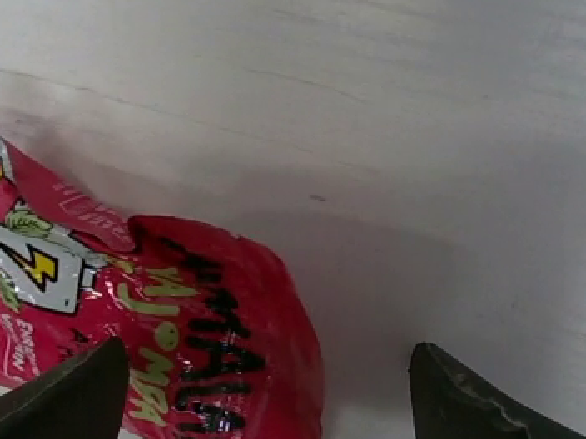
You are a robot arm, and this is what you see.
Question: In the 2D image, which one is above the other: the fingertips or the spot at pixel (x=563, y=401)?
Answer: the fingertips

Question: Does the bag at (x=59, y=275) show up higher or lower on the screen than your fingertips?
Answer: higher

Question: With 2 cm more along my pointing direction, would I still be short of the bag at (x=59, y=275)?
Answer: nope

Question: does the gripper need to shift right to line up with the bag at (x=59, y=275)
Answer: nope

